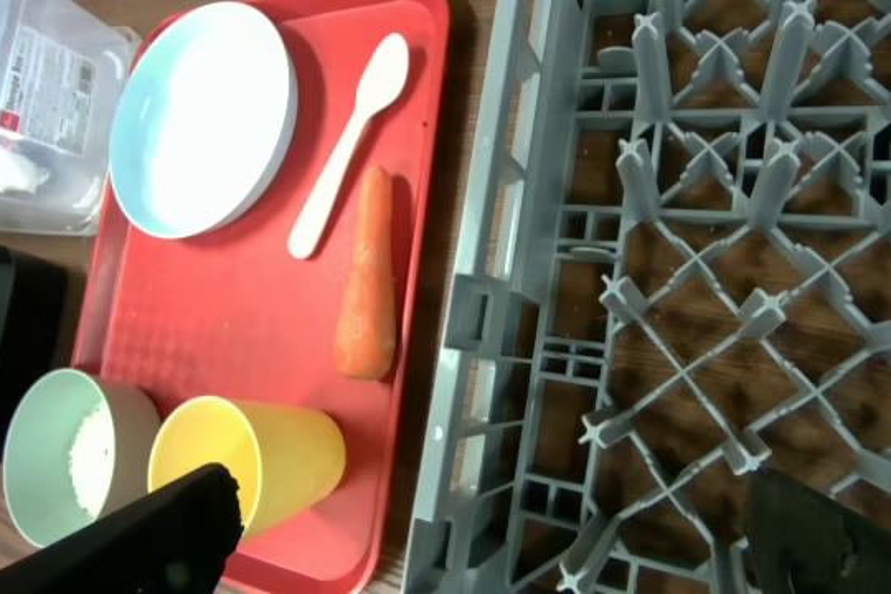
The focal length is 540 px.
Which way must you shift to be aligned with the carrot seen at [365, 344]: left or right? left
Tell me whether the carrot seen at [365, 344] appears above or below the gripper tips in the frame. above
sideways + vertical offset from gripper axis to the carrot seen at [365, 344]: 70 millimeters to the left / 77 millimeters down
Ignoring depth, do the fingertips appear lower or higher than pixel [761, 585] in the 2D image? higher
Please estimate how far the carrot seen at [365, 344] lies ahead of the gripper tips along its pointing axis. about 187 millimeters
